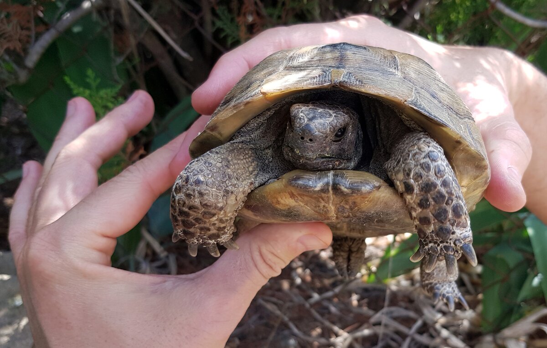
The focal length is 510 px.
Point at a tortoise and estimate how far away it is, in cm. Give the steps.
Pixel: (339, 158)
Edge pixels: (190, 147), (487, 169)
Span in the image = sqrt((487 - 190)^2 + (169 - 147)^2) = 298 px
Actual span: about 12.0 cm
Depth = focal length * actual span / span in the image = 510 * 12.0 / 298 = 20.5 cm
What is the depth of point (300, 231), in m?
0.217
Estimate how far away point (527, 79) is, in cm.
29.7
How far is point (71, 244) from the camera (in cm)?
21.5
